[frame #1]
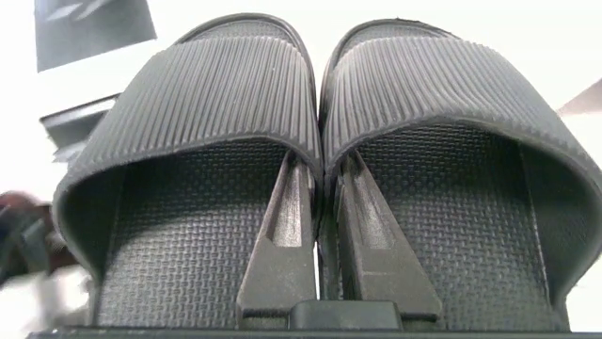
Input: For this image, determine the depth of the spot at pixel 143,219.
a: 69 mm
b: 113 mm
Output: b
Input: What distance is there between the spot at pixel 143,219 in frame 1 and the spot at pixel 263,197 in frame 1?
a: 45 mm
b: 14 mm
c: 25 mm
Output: a
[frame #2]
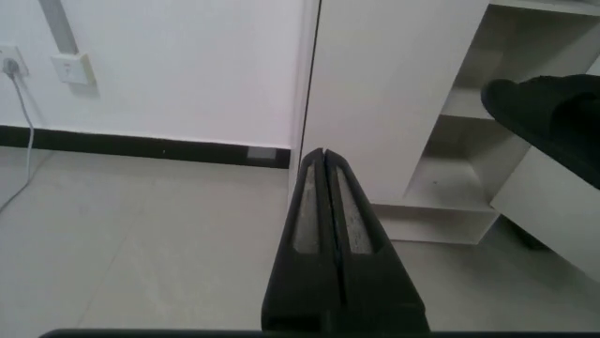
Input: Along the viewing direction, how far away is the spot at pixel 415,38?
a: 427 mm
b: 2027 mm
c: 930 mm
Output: a
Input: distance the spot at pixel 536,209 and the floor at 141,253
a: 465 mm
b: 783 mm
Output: b
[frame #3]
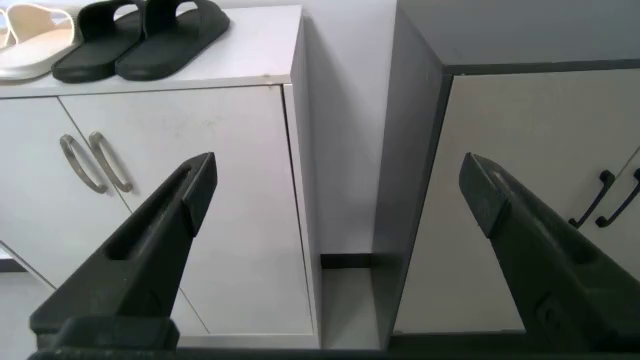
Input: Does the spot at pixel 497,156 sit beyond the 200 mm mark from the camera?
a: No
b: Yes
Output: b
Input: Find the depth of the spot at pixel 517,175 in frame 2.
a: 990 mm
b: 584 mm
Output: b
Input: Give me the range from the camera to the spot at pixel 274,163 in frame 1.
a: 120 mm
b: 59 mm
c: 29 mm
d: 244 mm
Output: a
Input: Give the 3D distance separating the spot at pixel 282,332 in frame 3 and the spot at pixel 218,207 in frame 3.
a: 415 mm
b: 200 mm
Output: a
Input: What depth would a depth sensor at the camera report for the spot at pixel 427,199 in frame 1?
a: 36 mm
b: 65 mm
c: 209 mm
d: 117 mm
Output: d
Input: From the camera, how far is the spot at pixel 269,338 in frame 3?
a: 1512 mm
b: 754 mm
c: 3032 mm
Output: b
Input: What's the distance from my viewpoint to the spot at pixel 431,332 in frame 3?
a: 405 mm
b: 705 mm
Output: b
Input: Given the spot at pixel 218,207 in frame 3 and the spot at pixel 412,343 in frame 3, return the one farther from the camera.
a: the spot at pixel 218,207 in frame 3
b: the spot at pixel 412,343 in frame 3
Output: b
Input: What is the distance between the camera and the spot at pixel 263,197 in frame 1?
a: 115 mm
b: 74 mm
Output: a
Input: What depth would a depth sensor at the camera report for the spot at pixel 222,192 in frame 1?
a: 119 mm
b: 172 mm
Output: a
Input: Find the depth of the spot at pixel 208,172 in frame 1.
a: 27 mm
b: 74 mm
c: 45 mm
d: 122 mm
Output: d
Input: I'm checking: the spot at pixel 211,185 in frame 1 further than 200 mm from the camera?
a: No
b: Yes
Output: a
